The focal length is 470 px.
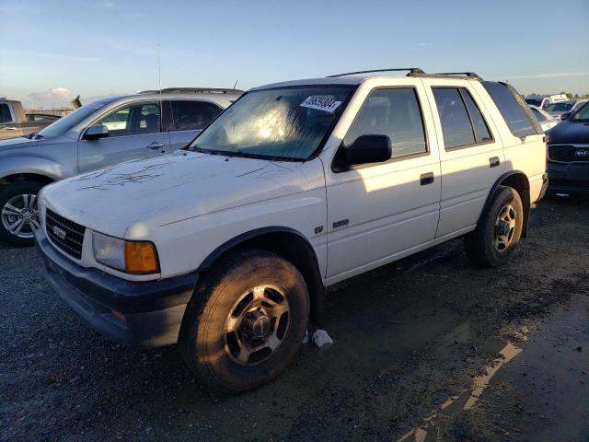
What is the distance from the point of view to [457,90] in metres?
4.30

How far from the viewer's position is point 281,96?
3.80 m

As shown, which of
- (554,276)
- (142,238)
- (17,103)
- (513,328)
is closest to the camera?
(142,238)

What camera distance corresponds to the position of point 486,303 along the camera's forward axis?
13.1 ft

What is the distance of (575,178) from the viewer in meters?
7.22

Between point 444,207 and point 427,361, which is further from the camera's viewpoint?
point 444,207

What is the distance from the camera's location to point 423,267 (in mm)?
4910

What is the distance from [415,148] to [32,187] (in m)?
4.69

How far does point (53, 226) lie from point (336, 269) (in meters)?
1.90

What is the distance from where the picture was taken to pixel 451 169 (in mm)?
3934

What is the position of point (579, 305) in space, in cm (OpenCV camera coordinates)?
(241, 71, 394)

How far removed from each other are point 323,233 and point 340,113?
870 mm

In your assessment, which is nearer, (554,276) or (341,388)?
(341,388)

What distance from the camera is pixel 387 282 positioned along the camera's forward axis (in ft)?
14.8

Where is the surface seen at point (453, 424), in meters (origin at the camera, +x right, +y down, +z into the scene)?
(0.85, 1.09, 2.48)

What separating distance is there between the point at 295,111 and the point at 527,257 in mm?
3298

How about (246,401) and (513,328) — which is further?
(513,328)

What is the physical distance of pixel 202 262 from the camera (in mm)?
2494

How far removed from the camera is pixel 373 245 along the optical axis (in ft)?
11.3

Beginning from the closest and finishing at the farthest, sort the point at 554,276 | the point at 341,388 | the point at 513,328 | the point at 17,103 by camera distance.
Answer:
the point at 341,388 → the point at 513,328 → the point at 554,276 → the point at 17,103

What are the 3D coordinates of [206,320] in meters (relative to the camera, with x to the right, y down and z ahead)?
(-0.47, 0.54, 2.50)

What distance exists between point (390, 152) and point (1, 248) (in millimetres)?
5134

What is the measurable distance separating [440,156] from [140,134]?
4116 millimetres
